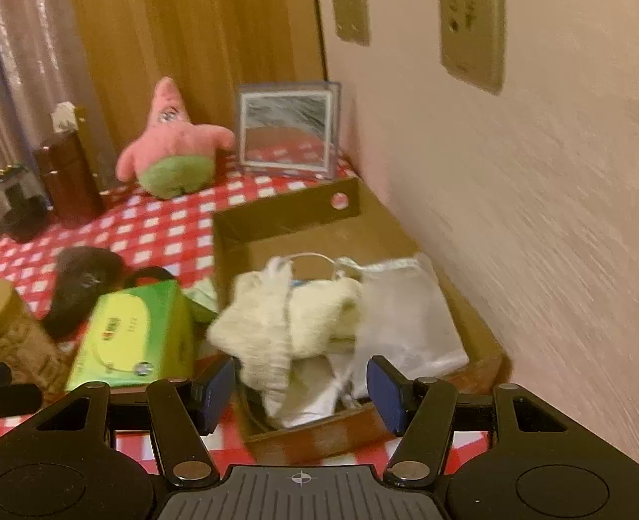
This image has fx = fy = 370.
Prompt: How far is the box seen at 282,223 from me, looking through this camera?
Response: 21 inches

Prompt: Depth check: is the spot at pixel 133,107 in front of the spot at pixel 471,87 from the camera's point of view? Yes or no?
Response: no

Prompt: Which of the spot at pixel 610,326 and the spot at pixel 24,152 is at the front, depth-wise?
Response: the spot at pixel 610,326

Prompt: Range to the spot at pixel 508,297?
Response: 11 inches

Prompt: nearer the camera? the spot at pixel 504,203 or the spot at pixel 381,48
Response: the spot at pixel 504,203

